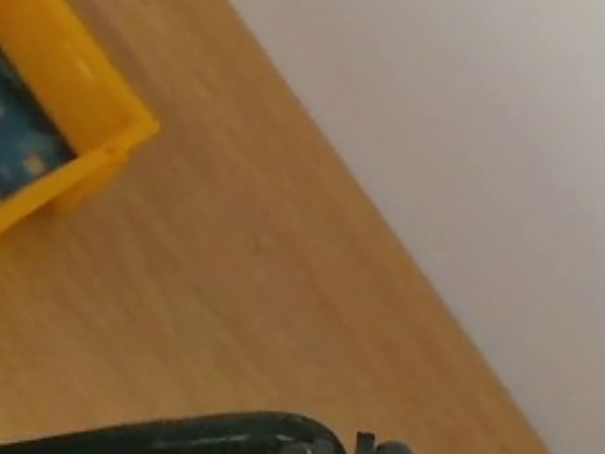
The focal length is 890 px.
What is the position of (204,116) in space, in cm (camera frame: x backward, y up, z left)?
(-60.1, 7.5, 6.6)

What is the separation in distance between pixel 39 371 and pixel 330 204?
0.795 feet

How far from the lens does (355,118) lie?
2.078 ft

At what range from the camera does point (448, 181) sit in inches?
23.97

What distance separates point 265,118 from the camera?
2.069ft

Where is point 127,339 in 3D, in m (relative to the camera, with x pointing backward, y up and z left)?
(-0.511, -0.063, 0.098)

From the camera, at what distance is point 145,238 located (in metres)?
0.541

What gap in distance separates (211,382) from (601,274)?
257mm

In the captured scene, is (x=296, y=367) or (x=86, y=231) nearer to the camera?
(x=86, y=231)

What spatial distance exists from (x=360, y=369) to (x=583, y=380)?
15.9 centimetres

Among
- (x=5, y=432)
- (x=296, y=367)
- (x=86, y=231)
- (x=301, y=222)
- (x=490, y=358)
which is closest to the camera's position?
(x=5, y=432)

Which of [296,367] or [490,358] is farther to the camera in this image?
[490,358]

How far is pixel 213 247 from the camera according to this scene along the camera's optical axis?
0.566 meters

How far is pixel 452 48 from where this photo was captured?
1.833ft

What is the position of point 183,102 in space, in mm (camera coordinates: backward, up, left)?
(-596, 84, 79)

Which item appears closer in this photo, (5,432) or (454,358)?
(5,432)

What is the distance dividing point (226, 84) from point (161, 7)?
7.0 centimetres

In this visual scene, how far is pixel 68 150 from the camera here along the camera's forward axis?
1.686 feet

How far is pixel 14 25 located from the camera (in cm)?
49.4

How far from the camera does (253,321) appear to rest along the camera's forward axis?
0.562 meters

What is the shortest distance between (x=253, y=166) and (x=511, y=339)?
0.223 m

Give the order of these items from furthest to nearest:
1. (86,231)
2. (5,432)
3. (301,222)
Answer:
(301,222) > (86,231) > (5,432)

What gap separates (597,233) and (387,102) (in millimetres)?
165
